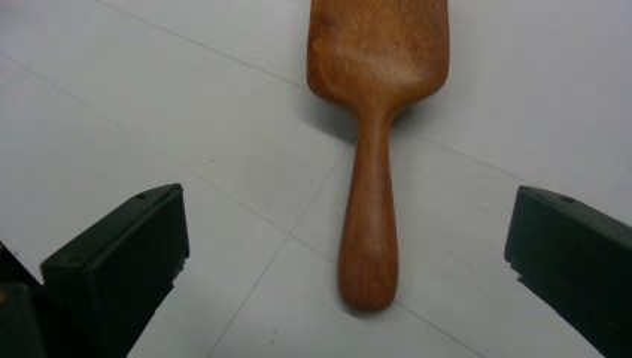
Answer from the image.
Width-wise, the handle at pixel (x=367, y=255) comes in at 0.024 m.
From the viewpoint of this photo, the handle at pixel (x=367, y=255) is 0.155 m away.
